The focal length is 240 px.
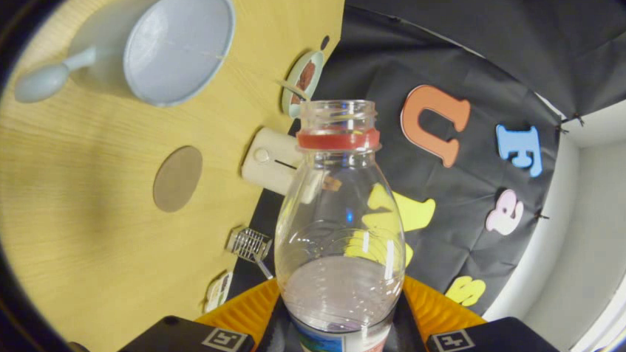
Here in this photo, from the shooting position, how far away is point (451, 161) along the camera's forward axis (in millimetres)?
891

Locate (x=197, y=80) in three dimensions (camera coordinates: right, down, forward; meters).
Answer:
(-0.077, -0.072, 0.135)

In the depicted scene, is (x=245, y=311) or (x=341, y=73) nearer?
(x=245, y=311)

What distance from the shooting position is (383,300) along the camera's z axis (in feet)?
0.30

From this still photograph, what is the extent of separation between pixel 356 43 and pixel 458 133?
62.2 centimetres

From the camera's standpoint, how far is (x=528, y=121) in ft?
2.96

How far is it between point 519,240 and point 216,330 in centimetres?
147.2

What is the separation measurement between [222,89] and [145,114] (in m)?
0.15

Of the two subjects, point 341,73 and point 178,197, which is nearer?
point 178,197

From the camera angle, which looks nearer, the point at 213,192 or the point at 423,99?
the point at 213,192

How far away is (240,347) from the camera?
62mm

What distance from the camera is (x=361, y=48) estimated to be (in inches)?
34.07

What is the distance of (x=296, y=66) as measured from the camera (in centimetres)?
55.0

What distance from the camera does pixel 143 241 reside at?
0.918ft

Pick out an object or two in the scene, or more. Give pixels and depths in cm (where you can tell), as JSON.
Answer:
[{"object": "bottle", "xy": [338, 240], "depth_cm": 9.0}, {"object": "pale blue cup", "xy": [175, 46]}, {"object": "table", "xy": [83, 240]}]

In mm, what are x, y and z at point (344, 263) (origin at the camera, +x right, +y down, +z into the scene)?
(12, 40, 90)

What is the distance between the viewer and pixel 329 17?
58.9 cm

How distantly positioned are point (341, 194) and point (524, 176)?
1.36 meters
